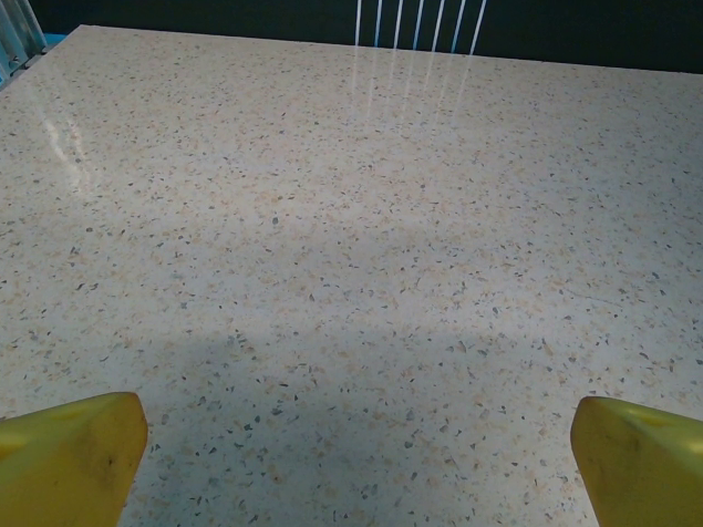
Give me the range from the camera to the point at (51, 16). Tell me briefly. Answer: Somewhere near 0.395 metres.
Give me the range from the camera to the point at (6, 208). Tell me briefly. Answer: Somewhere near 0.234 metres.
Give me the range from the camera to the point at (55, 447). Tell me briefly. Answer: Somewhere near 0.068 metres.
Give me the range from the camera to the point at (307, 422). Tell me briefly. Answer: Somewhere near 0.169 metres.
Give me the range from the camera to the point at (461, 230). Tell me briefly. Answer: Somewhere near 0.246 metres.
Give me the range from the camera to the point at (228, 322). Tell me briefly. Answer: Somewhere near 0.196 metres.
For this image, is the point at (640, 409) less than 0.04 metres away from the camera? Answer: no
